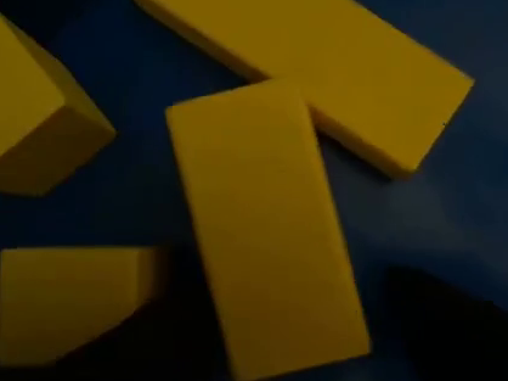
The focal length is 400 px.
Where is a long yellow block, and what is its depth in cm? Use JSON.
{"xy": [73, 289], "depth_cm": 7.8}
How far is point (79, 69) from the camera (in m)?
0.111
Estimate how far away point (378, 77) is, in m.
0.092
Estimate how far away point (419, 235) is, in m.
0.107
